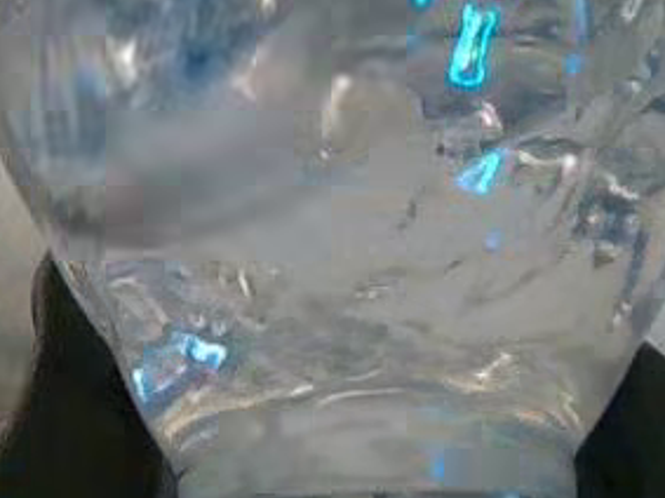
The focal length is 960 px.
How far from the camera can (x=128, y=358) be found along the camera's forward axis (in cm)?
7.0

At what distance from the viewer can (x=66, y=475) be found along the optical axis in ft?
0.199

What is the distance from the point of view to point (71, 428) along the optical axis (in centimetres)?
6.4

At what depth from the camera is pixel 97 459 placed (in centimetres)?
6.2

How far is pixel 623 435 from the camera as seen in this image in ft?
0.230

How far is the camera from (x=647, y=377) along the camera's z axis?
7.4cm
